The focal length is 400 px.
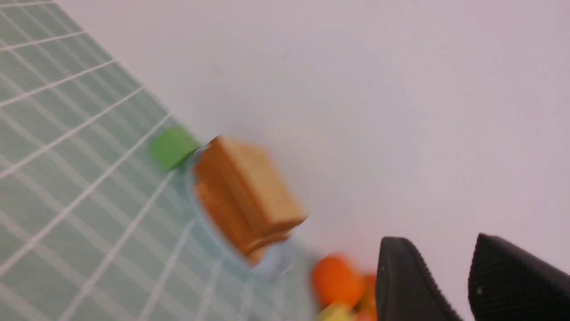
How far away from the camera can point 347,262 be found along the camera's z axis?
0.615m

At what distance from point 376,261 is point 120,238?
0.403 m

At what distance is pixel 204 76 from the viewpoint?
542 millimetres

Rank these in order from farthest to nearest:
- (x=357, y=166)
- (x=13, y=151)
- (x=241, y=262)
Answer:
(x=357, y=166)
(x=241, y=262)
(x=13, y=151)

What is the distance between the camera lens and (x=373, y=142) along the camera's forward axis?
564 mm

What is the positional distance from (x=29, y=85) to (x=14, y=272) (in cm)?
20.7

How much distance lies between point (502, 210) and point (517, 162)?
7.4 centimetres

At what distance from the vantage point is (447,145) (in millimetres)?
562

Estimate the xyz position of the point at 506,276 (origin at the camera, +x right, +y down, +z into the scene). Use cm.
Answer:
(5.3, 2.7, 9.8)

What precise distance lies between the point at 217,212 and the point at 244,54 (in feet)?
0.705

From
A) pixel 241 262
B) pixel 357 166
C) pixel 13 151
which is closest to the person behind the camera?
pixel 13 151

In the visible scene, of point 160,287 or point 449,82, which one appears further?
point 449,82

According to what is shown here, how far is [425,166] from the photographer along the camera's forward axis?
0.574 meters

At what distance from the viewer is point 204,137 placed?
569 millimetres

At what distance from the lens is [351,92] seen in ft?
1.779

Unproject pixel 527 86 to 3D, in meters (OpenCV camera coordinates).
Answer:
(0.314, -0.104, 0.532)

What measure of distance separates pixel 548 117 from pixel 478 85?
109 mm

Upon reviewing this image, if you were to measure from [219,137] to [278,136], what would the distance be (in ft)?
0.394

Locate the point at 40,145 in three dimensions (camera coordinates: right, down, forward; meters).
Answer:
(-0.215, -0.017, 0.351)

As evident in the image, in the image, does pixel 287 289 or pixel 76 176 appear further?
pixel 287 289

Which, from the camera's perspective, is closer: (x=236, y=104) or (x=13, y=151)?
(x=13, y=151)

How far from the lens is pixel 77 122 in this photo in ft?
1.362

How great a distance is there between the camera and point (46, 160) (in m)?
0.345
